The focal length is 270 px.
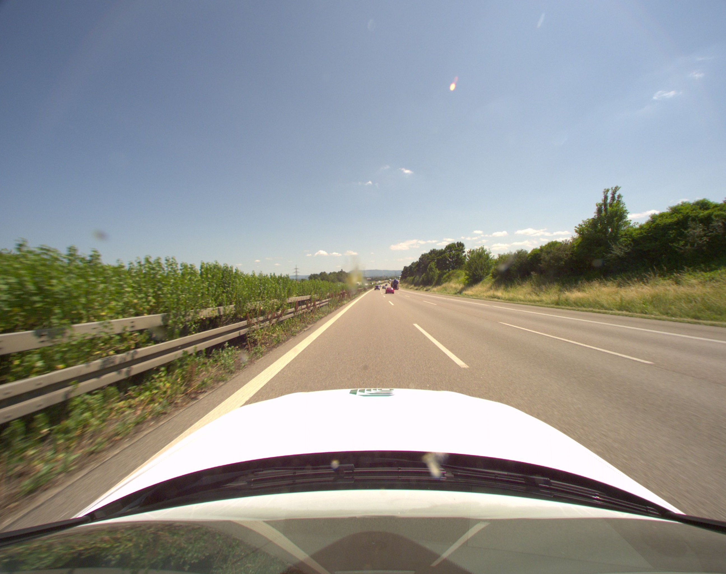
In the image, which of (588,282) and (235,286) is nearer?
(235,286)

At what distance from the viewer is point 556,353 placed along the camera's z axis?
605cm

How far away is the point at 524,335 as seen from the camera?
329 inches

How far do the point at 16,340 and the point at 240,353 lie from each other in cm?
357

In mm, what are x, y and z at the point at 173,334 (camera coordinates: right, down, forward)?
(-3097, 772, 4331)

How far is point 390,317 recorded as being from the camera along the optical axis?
13400 mm

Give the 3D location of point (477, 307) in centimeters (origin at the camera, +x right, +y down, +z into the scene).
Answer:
(798, 155, 1981)

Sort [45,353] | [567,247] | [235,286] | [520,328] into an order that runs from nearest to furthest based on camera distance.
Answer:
[45,353]
[235,286]
[520,328]
[567,247]

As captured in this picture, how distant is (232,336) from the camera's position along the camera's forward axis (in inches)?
235

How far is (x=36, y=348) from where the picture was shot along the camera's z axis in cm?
271

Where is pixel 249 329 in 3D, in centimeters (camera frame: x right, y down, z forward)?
(-280, 104, 643)

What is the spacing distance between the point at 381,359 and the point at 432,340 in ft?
8.35

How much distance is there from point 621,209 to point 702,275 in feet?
33.3

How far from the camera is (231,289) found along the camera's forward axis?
6.28 meters

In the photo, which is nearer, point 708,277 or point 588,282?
point 708,277

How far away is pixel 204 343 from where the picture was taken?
491cm

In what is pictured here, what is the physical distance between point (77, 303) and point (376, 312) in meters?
14.0

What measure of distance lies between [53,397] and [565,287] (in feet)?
97.4

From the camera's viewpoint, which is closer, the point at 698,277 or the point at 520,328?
the point at 520,328

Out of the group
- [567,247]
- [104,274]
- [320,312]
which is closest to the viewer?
[104,274]

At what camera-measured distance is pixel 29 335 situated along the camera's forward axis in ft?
8.56

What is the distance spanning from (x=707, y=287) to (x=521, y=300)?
46.5 ft

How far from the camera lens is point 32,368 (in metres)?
2.84
